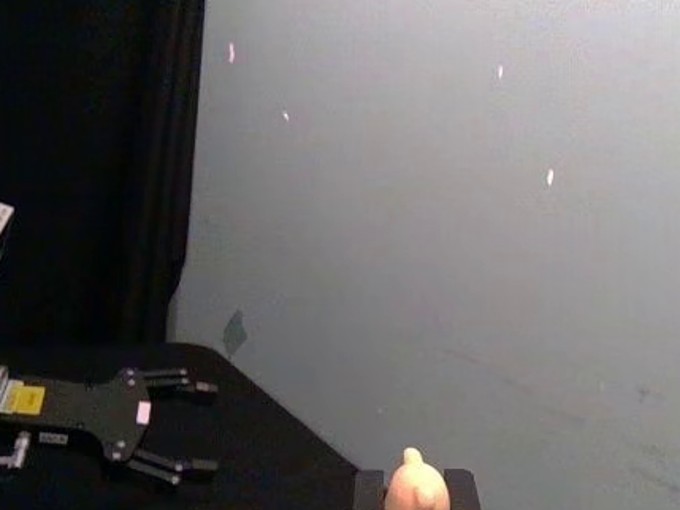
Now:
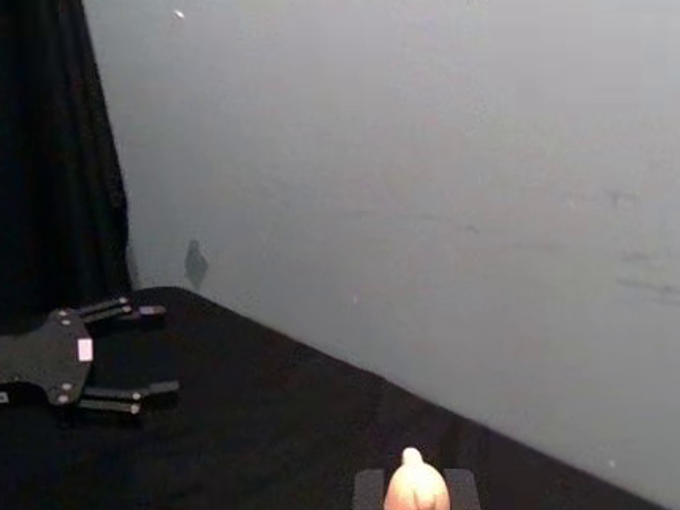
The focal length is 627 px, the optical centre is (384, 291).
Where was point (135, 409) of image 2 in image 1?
[175, 480]
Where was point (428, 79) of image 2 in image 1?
[497, 240]
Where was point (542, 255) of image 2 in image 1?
[566, 423]
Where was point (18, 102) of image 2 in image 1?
[117, 148]
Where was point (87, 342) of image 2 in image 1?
[147, 406]
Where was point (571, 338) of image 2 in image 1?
[576, 506]
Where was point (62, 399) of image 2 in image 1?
[115, 456]
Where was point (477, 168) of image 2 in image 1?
[523, 329]
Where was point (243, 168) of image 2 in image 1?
[305, 262]
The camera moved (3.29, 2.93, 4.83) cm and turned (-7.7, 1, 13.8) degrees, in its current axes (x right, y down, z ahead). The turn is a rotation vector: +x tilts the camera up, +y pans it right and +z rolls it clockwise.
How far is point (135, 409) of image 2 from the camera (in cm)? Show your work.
Match in image 1: (175, 480)
Lens distortion: small
With the camera's turn undone = (175, 480) rotated by (7.7, -1, -13.8) degrees = (210, 436)
Disparity in x = 210 - 135 = 75 px
Pixels from centre = 210 - 384 = -174 px
Depth = (focal length · move right - pixels from centre · move ahead) / disparity = (627 · 3.29 - (-174) · 4.83) / 75 = (2062.83 - (-840.42)) / 75 = 2903.25 / 75 = 38.7 cm
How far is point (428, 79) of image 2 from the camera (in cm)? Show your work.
Match in image 1: (497, 240)
Lens distortion: small
With the camera's turn undone = (497, 240) rotated by (7.7, -1, -13.8) degrees = (462, 130)
Disparity in y = 130 - 79 = 51 px
Pixels from centre = 130 - 291 = -161 px
Depth = (focal length · move down - pixels from centre · move ahead) / disparity = (627 · 2.93 - (-161) · 4.83) / 51 = (1837.11 - (-777.63)) / 51 = 2614.74 / 51 = 51.3 cm
